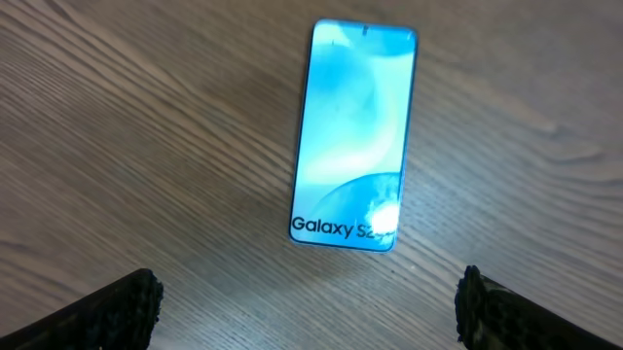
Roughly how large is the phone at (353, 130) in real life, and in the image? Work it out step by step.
True span: about 15.8 cm
Endpoints: (341, 247), (365, 23)
Span in the image = sqrt((365 - 341)^2 + (247 - 23)^2) = 225 px
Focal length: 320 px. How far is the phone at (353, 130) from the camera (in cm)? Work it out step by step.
Distance = focal length * true span / span in the image = 320 * 15.8 / 225 = 22.5 cm
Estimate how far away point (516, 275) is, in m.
0.23
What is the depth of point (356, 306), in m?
0.23
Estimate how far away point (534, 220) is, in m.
0.23
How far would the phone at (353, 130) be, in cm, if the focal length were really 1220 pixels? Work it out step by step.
Distance = focal length * true span / span in the image = 1220 * 15.8 / 225 = 85.7 cm
